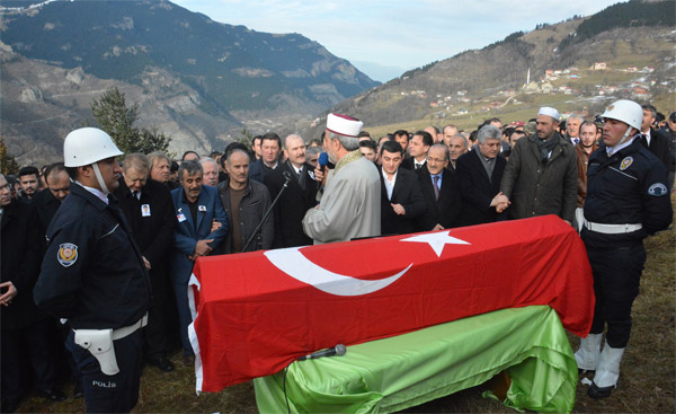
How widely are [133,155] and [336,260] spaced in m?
2.56

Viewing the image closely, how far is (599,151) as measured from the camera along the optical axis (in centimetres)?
406

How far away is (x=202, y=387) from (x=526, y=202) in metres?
4.00

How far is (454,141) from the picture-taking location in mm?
6062

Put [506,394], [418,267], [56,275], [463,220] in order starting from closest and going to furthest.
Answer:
[56,275], [418,267], [506,394], [463,220]

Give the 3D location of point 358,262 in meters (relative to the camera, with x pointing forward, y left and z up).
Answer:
(3.12, -0.15, -0.39)

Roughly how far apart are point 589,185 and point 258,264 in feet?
10.2

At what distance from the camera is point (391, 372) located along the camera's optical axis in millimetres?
2861

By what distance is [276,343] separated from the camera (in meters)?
2.78

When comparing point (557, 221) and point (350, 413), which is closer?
point (350, 413)

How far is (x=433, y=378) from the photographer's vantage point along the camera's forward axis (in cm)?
308

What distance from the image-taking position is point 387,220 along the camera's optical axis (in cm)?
506

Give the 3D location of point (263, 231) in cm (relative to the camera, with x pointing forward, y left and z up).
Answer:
(477, 80, -26)

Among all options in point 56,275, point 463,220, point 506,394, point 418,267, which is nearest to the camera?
point 56,275

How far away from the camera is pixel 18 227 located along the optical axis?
3939 millimetres

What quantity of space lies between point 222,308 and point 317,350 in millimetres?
700

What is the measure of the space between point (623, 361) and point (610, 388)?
65 cm

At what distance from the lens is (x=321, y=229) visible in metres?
3.49

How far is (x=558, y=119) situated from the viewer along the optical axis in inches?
200

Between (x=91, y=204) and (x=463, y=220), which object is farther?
(x=463, y=220)

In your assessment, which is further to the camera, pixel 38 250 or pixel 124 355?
pixel 38 250

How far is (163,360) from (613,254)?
14.5 feet

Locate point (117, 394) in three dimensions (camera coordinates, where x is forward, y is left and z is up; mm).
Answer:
(2861, 1413, -1200)
